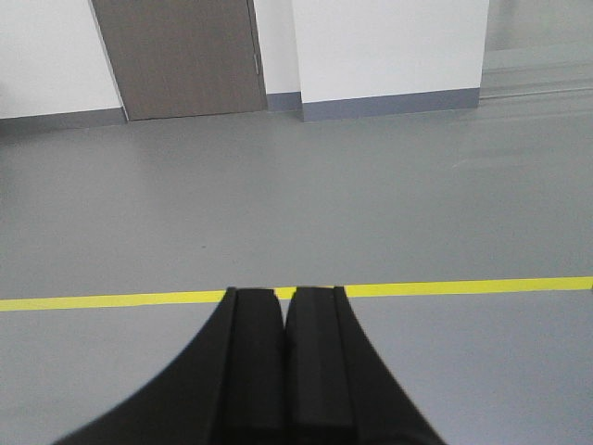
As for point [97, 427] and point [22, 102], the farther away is point [22, 102].
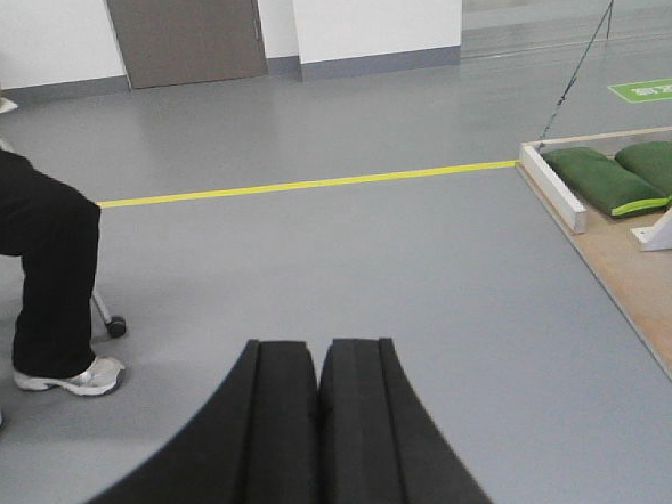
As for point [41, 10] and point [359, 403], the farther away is point [41, 10].
